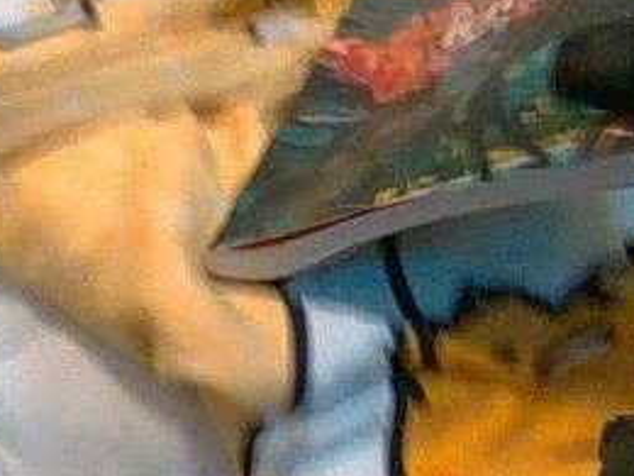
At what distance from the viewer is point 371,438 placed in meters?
0.297

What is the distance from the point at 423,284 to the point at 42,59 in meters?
0.173

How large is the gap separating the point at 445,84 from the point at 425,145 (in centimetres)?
3.9

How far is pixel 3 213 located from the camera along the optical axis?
361mm

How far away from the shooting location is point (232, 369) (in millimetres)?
300

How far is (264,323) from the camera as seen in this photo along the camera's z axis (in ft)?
1.016

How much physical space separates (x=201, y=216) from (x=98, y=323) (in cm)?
5.1

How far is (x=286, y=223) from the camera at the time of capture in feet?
1.063

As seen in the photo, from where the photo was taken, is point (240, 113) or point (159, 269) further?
point (240, 113)

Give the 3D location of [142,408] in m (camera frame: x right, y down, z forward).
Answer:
(-0.060, 0.059, 0.338)

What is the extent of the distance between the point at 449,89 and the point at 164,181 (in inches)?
4.04

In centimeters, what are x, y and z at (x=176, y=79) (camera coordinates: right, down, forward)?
(-5.5, -6.1, 39.8)

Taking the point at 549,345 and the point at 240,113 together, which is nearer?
the point at 549,345

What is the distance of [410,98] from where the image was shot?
14.03 inches

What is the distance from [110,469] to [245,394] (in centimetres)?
7.3

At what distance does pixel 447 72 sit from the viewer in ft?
1.176

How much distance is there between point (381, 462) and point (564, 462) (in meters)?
0.052

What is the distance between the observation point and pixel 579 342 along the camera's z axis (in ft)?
1.051

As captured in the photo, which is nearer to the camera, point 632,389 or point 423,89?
point 632,389

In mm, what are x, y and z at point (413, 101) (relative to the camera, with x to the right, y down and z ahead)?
(33, -46, 355)

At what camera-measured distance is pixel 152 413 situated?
0.336 meters
